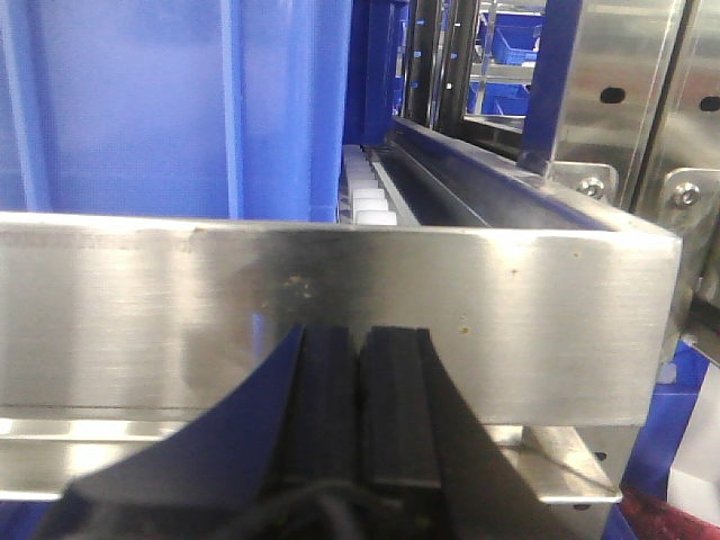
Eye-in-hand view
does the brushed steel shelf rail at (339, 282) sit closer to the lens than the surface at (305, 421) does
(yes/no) No.
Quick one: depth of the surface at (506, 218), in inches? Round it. Around 10 inches.
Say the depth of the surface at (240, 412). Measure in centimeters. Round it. About 8 centimeters from the camera.
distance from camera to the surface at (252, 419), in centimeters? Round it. Roughly 8 centimeters.
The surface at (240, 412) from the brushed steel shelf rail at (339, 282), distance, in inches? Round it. ~4 inches
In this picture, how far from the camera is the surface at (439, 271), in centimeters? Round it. About 18 centimeters from the camera.
